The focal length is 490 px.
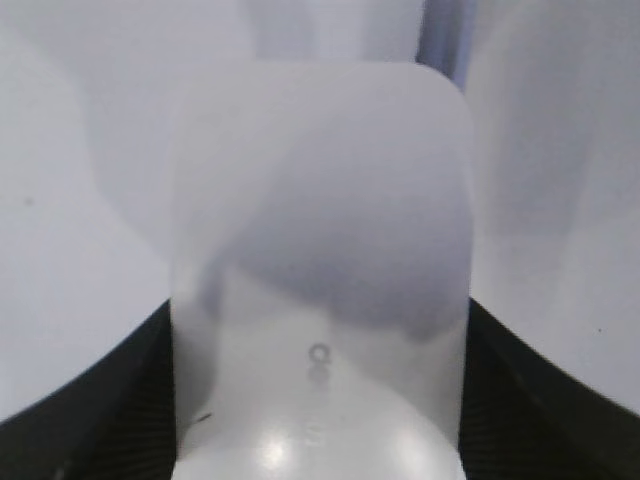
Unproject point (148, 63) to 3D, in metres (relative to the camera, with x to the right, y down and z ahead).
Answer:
(-0.064, -0.058, 0.182)

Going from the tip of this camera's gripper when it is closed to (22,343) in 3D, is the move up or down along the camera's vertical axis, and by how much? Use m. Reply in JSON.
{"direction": "down", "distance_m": 0.026}

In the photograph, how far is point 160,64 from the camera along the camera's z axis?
0.18 meters

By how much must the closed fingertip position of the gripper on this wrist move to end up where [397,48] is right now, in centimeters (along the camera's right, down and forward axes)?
(2.9, -9.0, 6.2)

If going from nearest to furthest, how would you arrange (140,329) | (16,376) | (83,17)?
(140,329) → (83,17) → (16,376)

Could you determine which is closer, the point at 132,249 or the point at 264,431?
the point at 264,431

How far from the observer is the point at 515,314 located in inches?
8.61

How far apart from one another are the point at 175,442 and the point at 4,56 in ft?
0.51

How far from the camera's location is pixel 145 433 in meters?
0.08

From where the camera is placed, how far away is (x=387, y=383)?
10.1 cm

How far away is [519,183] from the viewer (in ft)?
0.67

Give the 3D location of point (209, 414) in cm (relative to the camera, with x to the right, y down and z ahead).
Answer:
(-2.3, 3.9, 10.1)

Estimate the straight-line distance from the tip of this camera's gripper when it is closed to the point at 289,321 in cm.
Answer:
2.4

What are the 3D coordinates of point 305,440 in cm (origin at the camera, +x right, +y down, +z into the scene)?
(-0.3, 4.5, 10.2)

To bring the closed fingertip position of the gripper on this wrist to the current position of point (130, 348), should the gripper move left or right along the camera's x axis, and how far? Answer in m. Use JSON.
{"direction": "left", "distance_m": 0.034}

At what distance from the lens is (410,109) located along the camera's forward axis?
0.310 feet

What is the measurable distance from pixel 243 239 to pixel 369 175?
0.03 m

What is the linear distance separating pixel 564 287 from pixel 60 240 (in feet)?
0.70

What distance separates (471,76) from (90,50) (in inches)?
5.61

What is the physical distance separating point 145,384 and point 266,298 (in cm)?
2.6

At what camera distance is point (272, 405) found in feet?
0.33

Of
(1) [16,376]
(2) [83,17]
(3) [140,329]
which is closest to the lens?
(3) [140,329]

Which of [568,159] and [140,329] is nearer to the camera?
[140,329]

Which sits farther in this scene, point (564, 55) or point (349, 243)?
point (564, 55)

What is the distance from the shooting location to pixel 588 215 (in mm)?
208

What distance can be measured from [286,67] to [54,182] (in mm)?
140

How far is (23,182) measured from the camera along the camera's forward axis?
192 mm
